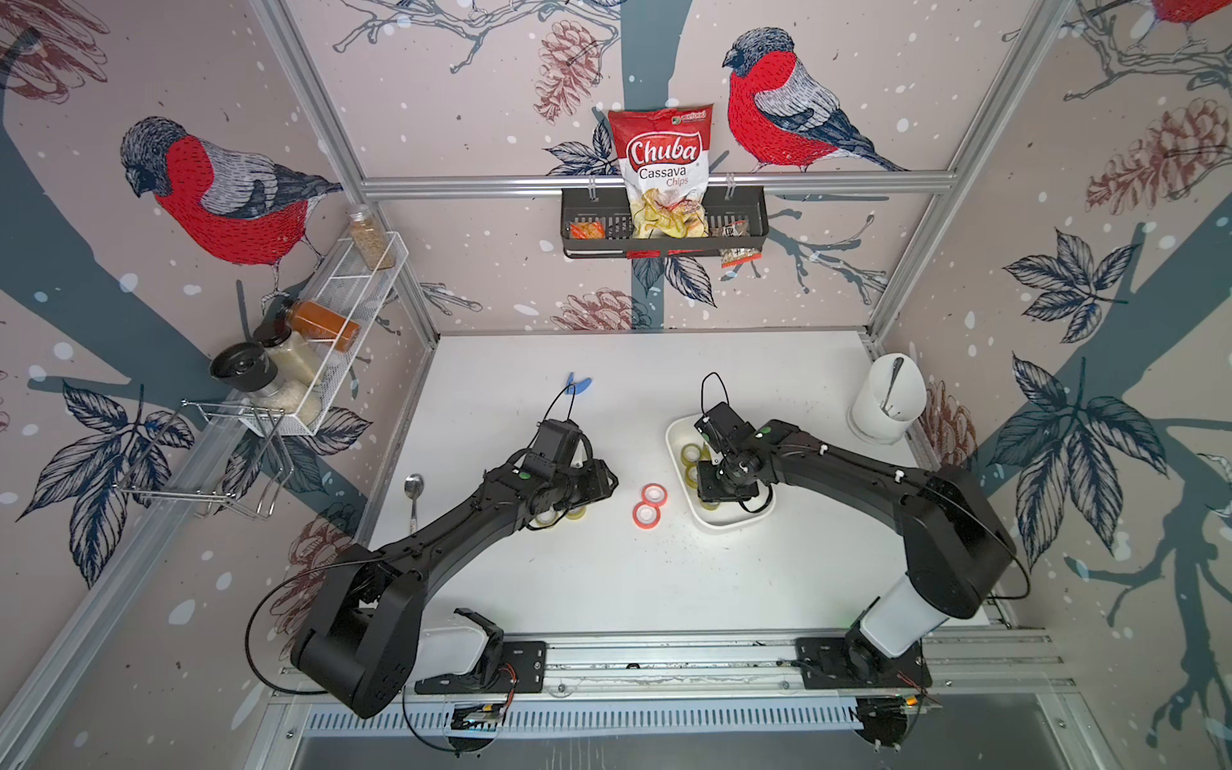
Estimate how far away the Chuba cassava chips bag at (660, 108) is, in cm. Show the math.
True size ≈ 18.2 cm
Endpoints: (608, 111), (712, 104)
Size in pixels = √((712 - 608)² + (111 - 104)²) = 104 px
Focal length ≈ 470 px
Depth = focal length · true size / size in pixels = 470 · 18.2 / 104 = 82.2 cm
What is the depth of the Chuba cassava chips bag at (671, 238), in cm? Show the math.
True size ≈ 13.6 cm
Endpoints: (636, 239), (706, 238)
Size in pixels = √((706 - 636)² + (239 - 238)²) = 70 px
Depth = focal length · true size / size in pixels = 470 · 13.6 / 70 = 91.3 cm
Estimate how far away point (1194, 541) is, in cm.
56.4
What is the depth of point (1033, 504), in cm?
79.5
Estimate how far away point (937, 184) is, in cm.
93.8
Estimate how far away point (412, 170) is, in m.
0.928
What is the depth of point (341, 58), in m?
0.781
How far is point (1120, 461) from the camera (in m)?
0.656
